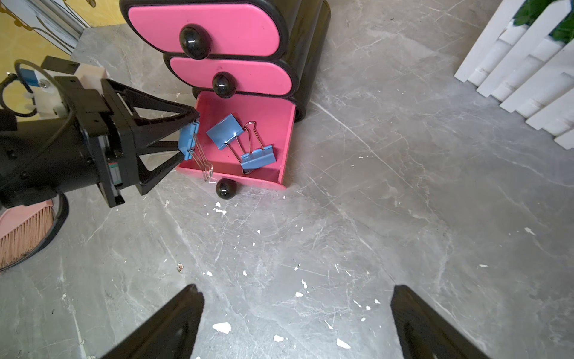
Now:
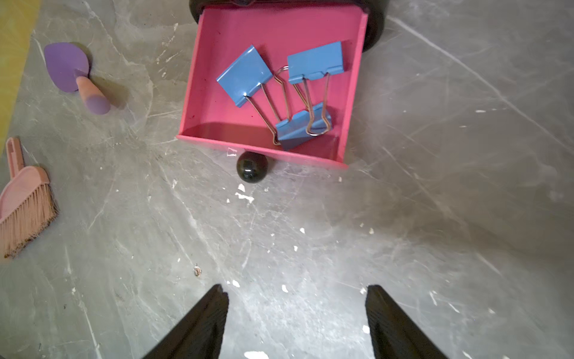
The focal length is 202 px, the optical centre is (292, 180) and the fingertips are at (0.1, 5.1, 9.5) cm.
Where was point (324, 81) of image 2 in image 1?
[272, 135]
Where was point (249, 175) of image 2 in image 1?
[224, 193]
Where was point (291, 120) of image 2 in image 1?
[251, 153]
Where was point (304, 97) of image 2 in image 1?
[261, 141]
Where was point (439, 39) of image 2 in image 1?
[340, 117]
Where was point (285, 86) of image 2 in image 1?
[250, 133]
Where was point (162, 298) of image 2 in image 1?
[148, 292]
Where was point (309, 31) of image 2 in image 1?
[266, 107]
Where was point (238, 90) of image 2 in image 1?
[220, 139]
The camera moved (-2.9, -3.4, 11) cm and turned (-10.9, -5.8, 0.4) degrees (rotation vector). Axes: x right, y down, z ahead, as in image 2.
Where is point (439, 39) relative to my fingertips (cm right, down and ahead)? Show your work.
Match in image 1: (340, 117)
Lens distortion: small
Without the rotation = (340, 117) rotated by (10.9, 5.8, -0.4) degrees = (367, 68)
Disparity in x = 367 − 439 = -72 px
Pixels from centre = 367 − 292 = 75 px
Depth = (focal length × move right − pixels from centre × move ahead) ÷ disparity = (202 × (-2.9) − 75 × 11) ÷ (-72) = (-585.8 − 825) ÷ (-72) = -1410.8 ÷ (-72) = 19.6 cm
Right of the camera ≈ 14.3 cm
Down from the camera ≈ -12.8 cm
From the fingertips = (right, down, depth) − fingertips = (14.3, -12.8, 19.6) − (0.1, 5.1, 9.5) = (14.2, -17.9, 10.1) cm
Would closing now pinch that exact spot? no
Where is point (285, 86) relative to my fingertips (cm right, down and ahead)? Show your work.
Match in image 1: (250, 133)
Lens distortion: small
Without the rotation = (250, 133) rotated by (10.9, 5.8, -0.4) degrees = (269, 91)
Disparity in x = 269 − 285 = -16 px
Pixels from centre = 269 − 292 = -23 px
Depth = (focal length × move right − pixels from centre × move ahead) ÷ disparity = (202 × (-2.9) − (-23) × 11) ÷ (-16) = (-585.8 − (-253)) ÷ (-16) = -332.8 ÷ (-16) = 20.8 cm
Right of the camera ≈ -0.7 cm
Down from the camera ≈ -9.0 cm
From the fingertips = (right, down, depth) − fingertips = (-0.7, -9.0, 20.8) − (0.1, 5.1, 9.5) = (-0.8, -14.1, 11.3) cm
Would closing now pinch that exact spot? no
